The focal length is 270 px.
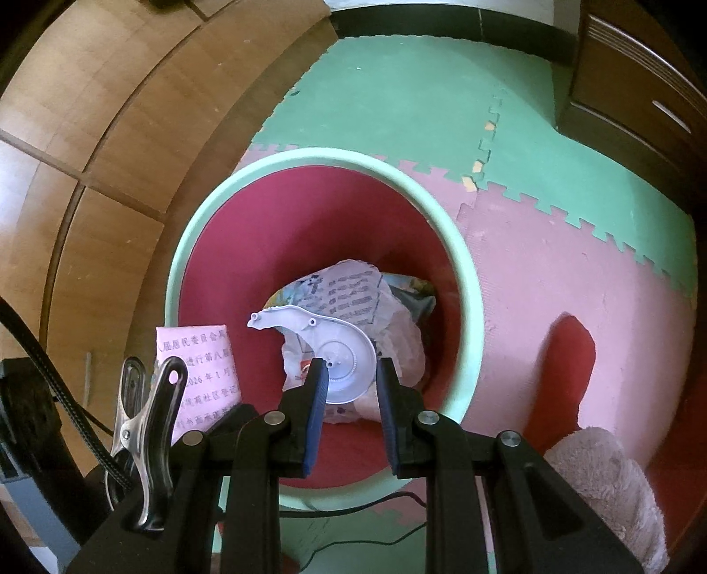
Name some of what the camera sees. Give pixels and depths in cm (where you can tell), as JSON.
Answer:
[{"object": "pink paper", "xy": [195, 353], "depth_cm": 13.1}, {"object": "white plastic fan housing", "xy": [340, 353]}]

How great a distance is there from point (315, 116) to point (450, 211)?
1.342 ft

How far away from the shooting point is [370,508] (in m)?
0.344

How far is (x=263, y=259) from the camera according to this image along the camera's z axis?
0.918ft

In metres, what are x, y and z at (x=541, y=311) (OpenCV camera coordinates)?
(0.269, 0.021, 0.322)

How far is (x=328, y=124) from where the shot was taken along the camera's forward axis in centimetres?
51.9

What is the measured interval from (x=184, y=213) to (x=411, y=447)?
2.145 ft

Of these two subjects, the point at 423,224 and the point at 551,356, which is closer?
the point at 423,224

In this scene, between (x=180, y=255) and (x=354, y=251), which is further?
(x=354, y=251)

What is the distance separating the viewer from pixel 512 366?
32.5cm

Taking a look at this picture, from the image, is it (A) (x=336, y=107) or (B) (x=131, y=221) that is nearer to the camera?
(B) (x=131, y=221)

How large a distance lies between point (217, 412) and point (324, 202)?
7.12 inches

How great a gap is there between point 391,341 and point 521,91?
618 mm

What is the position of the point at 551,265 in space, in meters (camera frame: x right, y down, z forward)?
(0.295, -0.047, 0.327)

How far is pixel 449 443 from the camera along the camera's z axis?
0.066 m

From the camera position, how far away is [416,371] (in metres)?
0.242

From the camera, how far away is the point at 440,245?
5.81 inches

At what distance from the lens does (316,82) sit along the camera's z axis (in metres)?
0.577
